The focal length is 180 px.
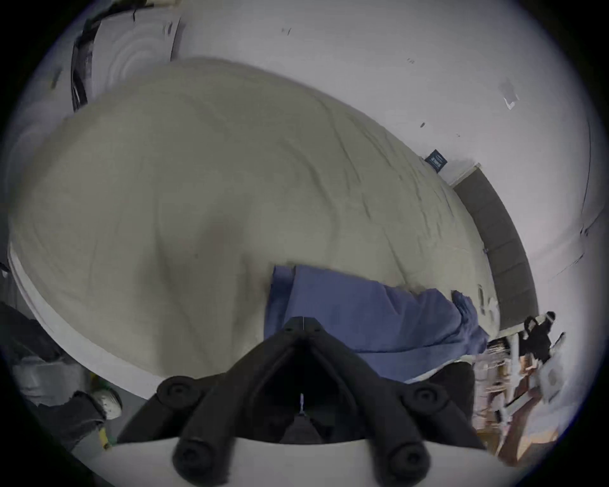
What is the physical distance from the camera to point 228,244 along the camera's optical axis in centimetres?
17.3

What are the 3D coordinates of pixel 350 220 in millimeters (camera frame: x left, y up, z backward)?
(-71, 37, -273)

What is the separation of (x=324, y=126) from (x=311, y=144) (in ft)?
0.46

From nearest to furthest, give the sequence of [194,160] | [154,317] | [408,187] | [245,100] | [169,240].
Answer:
[154,317]
[169,240]
[194,160]
[245,100]
[408,187]

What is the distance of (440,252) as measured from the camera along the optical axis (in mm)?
405

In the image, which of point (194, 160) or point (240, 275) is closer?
point (240, 275)

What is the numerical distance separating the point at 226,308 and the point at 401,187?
49.7cm

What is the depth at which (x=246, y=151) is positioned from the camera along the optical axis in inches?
9.53

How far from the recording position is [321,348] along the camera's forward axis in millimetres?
75

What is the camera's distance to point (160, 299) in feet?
0.39

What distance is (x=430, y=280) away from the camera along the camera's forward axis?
0.32 metres

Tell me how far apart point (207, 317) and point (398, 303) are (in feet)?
0.78

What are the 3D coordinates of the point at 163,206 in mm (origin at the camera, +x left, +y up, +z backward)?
(153, 41, -153)

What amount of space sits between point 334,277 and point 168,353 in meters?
0.18

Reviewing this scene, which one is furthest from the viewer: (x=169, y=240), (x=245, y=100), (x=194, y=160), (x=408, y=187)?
(x=408, y=187)

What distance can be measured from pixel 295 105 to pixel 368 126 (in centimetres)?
38.4

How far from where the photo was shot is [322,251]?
222 mm

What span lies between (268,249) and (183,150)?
189 mm

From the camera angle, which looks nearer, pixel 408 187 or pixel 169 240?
pixel 169 240

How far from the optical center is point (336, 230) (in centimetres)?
24.9

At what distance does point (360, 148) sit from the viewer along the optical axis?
1.422 ft

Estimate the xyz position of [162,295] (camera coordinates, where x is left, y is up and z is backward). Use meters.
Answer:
(0.126, -0.045, -0.122)

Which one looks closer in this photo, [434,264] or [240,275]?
[240,275]
